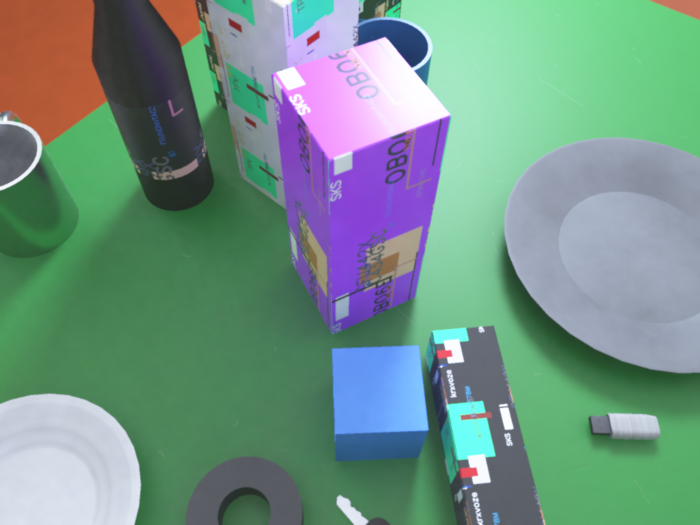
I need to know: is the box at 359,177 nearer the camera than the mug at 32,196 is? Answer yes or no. Yes.
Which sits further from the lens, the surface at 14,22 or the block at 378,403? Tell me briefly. Farther: the surface at 14,22
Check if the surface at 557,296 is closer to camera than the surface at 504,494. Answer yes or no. No.
